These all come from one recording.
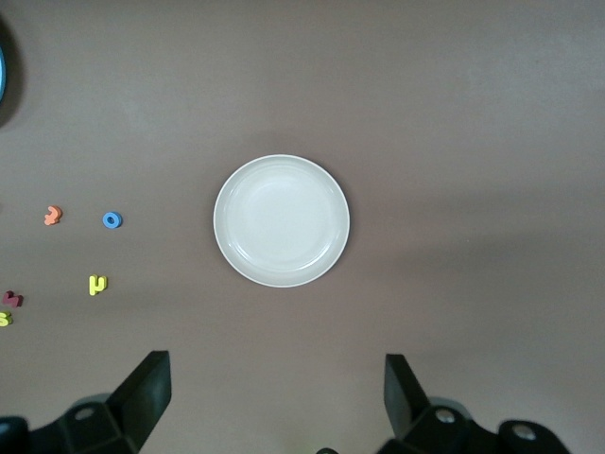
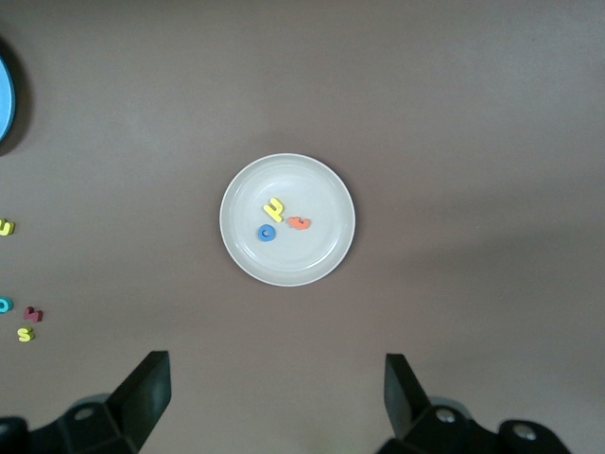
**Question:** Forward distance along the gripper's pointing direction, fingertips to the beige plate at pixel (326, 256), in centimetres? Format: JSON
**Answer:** {"estimate_cm": 39.4}

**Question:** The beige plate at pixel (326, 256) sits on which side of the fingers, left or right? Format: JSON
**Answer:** {"estimate": "right"}

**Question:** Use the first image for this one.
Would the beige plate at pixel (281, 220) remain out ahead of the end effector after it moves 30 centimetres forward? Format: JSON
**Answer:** {"estimate": true}

